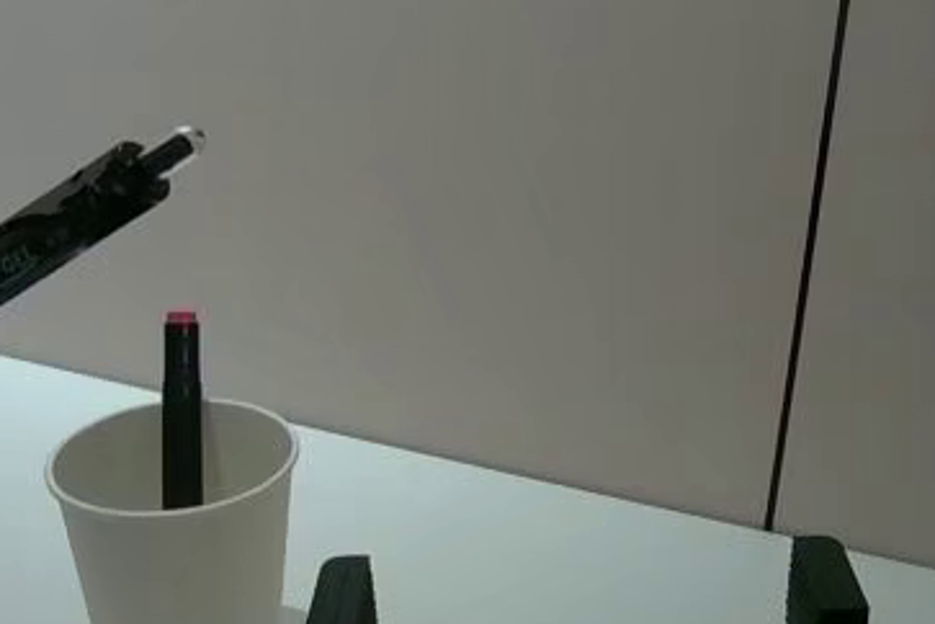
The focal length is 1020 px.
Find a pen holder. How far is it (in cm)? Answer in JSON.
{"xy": [184, 563], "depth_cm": 35.3}
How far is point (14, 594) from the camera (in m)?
0.476
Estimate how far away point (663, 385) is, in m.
0.546
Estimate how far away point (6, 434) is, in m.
0.608
